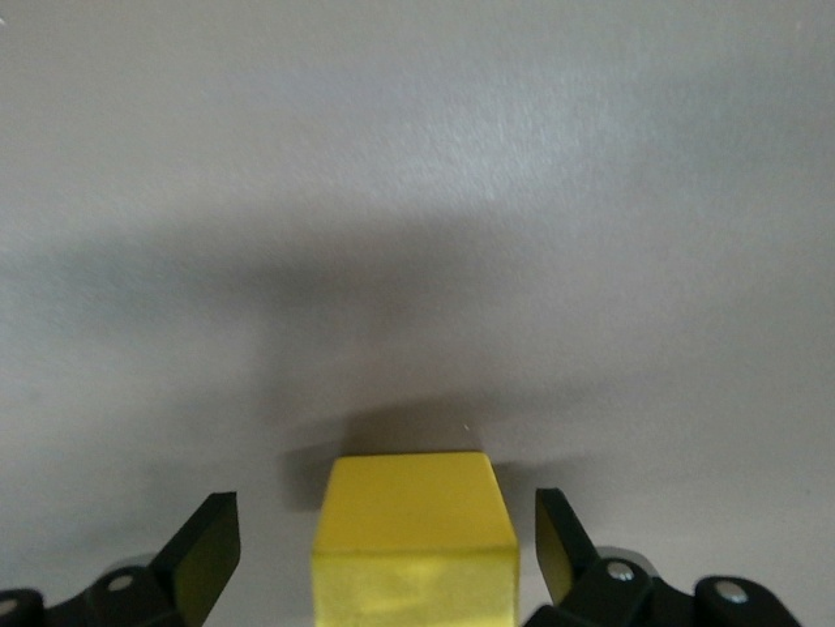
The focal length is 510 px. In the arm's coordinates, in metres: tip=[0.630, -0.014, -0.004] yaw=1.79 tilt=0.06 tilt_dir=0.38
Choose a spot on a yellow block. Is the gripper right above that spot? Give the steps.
Yellow block: pixel (415, 547)
Going straight down, the gripper lands at: (387, 499)
Error right in the picture ≈ 0.009 m
Error up in the picture ≈ 0.012 m (measured parallel to the ground, though from here the point appears below the landing spot)
Picture right, in the arm's axes = (cos(yaw), sin(yaw)) = (cos(1.79), sin(1.79)) = (-0.217, 0.976)
Picture up, in the arm's axes = (-sin(yaw), cos(yaw)) = (-0.976, -0.217)
Move = error right × picture right + error up × picture up = 0.009 × (-0.217, 0.976) + 0.012 × (-0.976, -0.217) = (-0.014, 0.006) m
Goal = tip + move = (0.630, -0.014) + (-0.014, 0.006) = (0.616, -0.008) m
Length of the move = √((-0.014)² + 0.006²) = 0.015 m
Lined up (within 0.02 m)? 0.015 < 0.02, so yes
